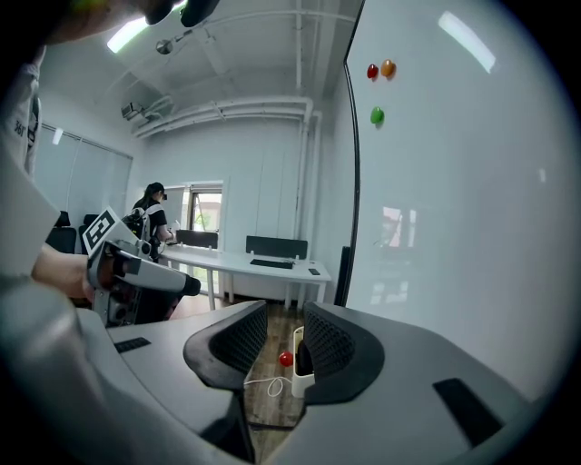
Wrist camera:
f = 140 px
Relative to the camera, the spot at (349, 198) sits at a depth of 119.4cm.
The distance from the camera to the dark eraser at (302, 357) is 18.9cm.
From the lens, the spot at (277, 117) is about 168.4cm away.
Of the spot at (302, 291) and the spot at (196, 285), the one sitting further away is the spot at (302, 291).
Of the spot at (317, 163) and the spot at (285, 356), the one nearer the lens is the spot at (285, 356).
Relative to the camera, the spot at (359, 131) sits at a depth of 22.8cm.
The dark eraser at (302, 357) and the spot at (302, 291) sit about 174.1cm from each other.
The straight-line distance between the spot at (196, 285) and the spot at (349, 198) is 130.4cm.
